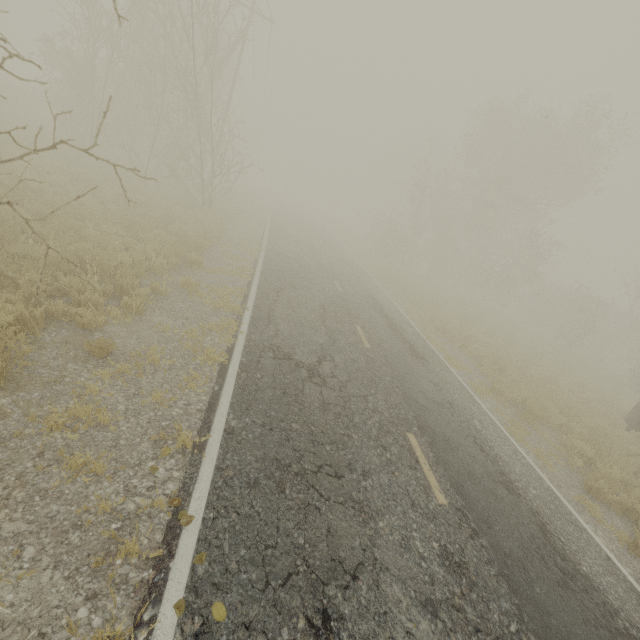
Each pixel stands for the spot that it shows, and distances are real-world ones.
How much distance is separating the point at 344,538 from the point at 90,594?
8.38 ft

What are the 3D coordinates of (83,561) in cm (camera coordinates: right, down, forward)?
(-217, 222, 294)

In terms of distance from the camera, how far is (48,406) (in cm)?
405

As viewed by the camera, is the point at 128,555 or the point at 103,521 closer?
the point at 128,555

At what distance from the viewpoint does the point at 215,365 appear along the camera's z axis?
246 inches

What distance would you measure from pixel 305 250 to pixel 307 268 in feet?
13.9

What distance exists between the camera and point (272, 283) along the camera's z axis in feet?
37.9

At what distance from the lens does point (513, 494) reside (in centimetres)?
604

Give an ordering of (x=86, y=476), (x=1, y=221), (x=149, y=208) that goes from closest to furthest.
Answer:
(x=86, y=476) < (x=1, y=221) < (x=149, y=208)

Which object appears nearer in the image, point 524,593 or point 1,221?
point 524,593

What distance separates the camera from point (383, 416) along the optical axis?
6559mm

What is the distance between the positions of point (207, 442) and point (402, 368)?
6.17 meters

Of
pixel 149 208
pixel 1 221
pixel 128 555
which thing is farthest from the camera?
pixel 149 208

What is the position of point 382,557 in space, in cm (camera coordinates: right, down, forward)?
(75, 285, 384)

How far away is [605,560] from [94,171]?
21.3 meters

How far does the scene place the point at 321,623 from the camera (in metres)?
3.04

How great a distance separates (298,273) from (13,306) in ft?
32.1

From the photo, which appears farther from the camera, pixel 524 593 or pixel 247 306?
pixel 247 306

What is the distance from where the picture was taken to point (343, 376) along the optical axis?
739cm

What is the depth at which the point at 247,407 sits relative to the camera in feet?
17.5

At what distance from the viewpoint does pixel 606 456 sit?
972 cm

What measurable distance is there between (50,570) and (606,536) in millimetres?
9216

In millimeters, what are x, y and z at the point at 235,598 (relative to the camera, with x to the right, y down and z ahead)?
(-788, 2597, 2984)
